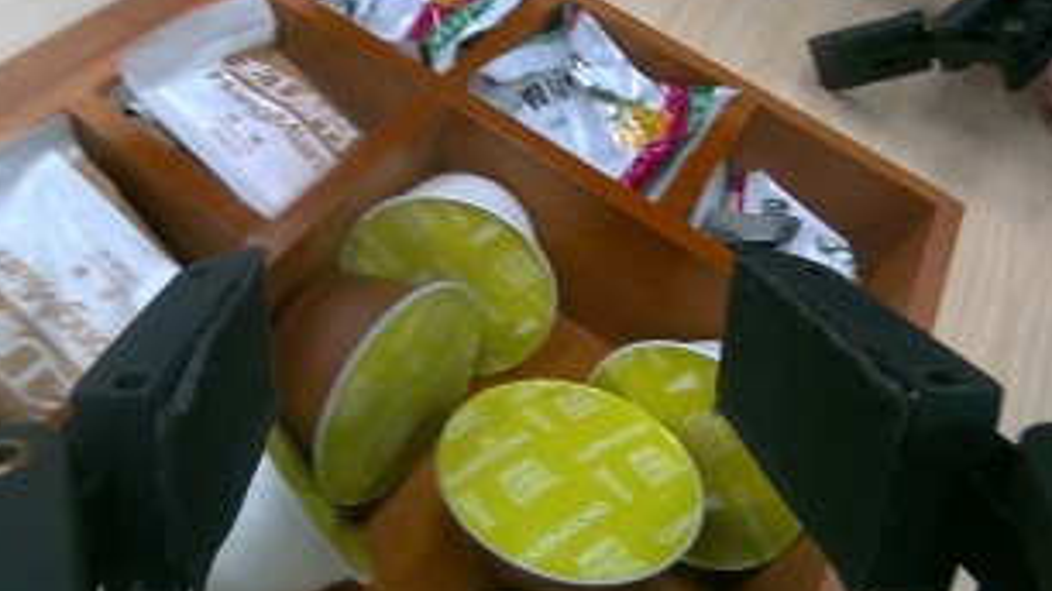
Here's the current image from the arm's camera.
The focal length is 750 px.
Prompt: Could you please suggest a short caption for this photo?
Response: Pods and packets in a wooden organizer

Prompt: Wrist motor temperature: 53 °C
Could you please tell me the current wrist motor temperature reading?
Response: 53 °C

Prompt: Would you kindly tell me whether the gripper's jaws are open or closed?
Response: The gripper's jaws are open, with a wide gap between them.

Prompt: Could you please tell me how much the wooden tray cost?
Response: The photo can't show its price.

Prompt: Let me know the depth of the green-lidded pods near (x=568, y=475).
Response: ~15.0 cm.

